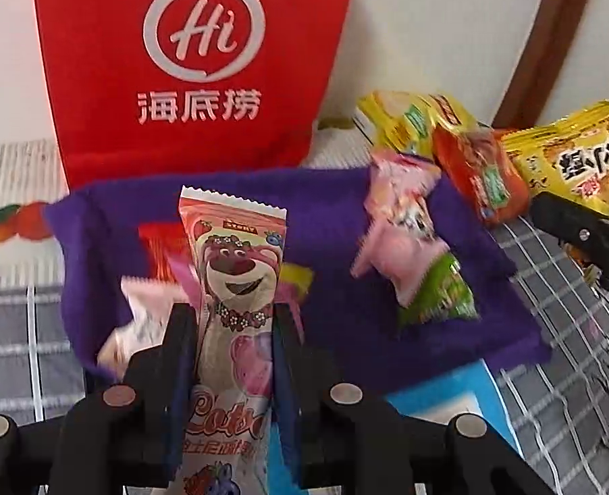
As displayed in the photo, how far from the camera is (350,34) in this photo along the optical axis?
0.435m

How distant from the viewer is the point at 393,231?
0.329 meters

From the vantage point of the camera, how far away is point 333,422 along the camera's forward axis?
0.076 m

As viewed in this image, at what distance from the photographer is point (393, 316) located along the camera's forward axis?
321mm

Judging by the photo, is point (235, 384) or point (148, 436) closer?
point (148, 436)

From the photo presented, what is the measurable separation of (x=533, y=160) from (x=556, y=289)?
0.883 feet

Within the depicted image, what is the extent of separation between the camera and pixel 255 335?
0.106 metres

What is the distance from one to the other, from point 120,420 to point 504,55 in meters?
0.718

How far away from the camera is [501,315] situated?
322mm

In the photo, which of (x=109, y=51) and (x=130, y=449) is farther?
(x=109, y=51)

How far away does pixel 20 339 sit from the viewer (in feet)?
0.742

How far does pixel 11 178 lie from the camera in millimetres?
315

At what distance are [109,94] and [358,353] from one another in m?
0.259

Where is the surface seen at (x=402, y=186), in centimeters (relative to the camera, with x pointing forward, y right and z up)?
(35.4, 8.7, 5.1)

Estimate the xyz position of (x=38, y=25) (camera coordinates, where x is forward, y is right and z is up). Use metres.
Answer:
(0.194, -0.163, 0.140)

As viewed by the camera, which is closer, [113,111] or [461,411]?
[461,411]

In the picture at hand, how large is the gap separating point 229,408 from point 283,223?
0.063 metres
